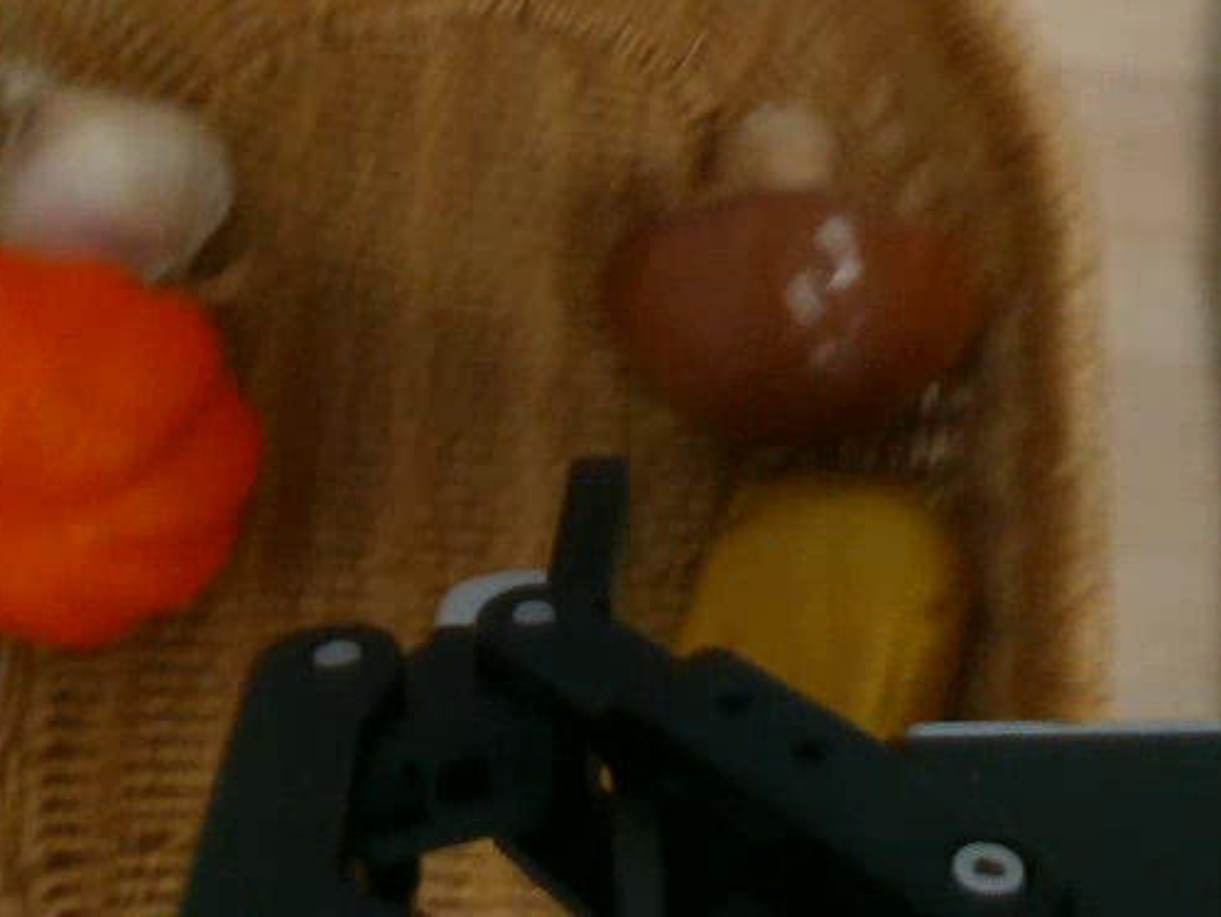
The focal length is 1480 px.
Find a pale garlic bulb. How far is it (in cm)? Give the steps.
Position in the image: (109, 175)
Opposite edges: (98, 257), (134, 96)
Span in the image = √((134 − 98)² + (257 − 96)²) = 165 px
Physical span ≈ 3.6 cm
Depth = focal length × physical span / span in the image = 1480 × 3.6 / 165 = 32.3 cm
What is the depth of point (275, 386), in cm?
34.6
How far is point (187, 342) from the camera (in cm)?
29.9
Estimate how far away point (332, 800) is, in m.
0.108
